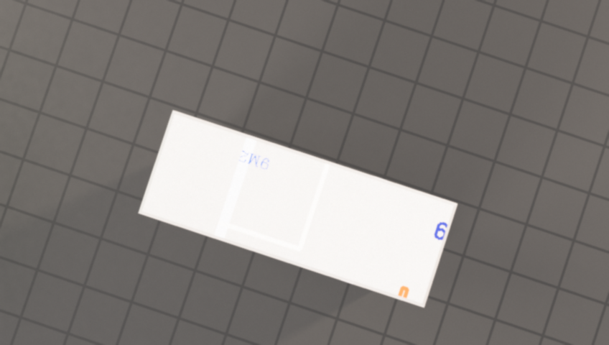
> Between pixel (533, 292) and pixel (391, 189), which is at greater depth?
Farther: pixel (533, 292)
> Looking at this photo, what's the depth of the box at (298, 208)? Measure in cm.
Roughly 23.1cm.
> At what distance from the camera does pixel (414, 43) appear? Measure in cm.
Looks like 32.5cm.
